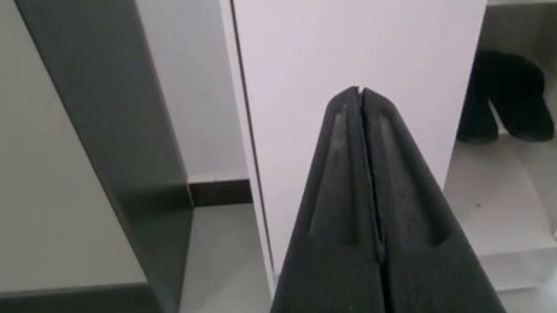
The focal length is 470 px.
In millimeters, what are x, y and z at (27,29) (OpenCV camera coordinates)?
(-232, -119, 452)

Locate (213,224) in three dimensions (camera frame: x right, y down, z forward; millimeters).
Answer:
(-138, 144, 1054)

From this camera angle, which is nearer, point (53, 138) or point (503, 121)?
point (53, 138)

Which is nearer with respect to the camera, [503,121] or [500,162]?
[503,121]

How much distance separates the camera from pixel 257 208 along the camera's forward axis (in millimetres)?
648

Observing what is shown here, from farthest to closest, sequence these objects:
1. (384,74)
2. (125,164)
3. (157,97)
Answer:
(157,97) > (125,164) > (384,74)

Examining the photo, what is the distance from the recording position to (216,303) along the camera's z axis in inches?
36.79

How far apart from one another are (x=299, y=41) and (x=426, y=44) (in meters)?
0.133

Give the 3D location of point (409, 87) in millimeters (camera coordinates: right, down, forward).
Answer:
(146, -77, 510)

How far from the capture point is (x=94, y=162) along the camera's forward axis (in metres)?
0.584

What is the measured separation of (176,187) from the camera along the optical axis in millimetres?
944

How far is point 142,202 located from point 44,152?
20.0 centimetres

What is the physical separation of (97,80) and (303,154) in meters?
0.266

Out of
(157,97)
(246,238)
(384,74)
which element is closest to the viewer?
(384,74)

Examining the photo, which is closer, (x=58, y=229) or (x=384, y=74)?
(x=384, y=74)

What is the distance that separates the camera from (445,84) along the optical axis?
508mm

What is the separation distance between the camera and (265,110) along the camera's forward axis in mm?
527

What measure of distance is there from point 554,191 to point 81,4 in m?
0.770

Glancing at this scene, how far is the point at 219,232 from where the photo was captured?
1.039 m

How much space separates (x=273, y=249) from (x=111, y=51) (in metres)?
0.363

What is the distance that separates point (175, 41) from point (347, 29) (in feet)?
1.376

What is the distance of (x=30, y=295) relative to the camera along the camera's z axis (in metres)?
0.807

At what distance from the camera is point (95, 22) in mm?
588
